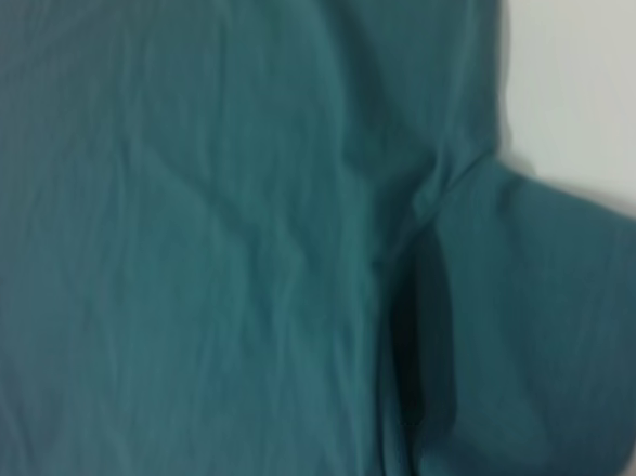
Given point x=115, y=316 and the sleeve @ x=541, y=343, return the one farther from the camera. point x=115, y=316
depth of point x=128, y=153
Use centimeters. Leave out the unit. 41.6
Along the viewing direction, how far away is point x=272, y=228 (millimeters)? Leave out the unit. 320
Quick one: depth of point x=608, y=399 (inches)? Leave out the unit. 8.2
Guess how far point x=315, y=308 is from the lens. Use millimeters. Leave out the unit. 287
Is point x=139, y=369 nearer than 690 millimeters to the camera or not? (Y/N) Y.
